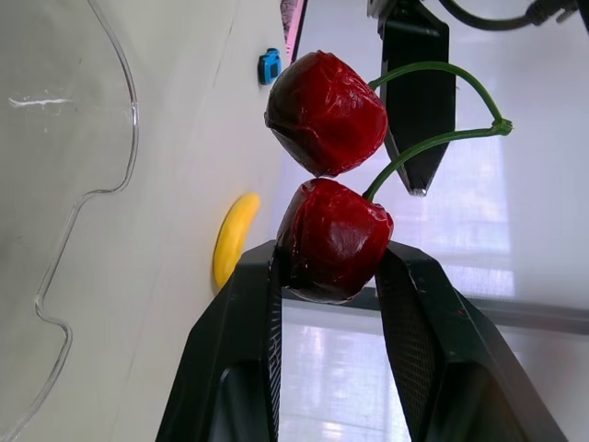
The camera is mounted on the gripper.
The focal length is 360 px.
The camera sees pixel [15, 93] at a depth of 16 cm.
The depth of pixel [259, 310] is 7 cm.
From the lens, pixel [249, 55] is about 51 cm away.
In this image, the depth of pixel [232, 197] is roughly 49 cm.
Looking at pixel [323, 130] and pixel [500, 219], the camera sits closer to pixel [323, 130].
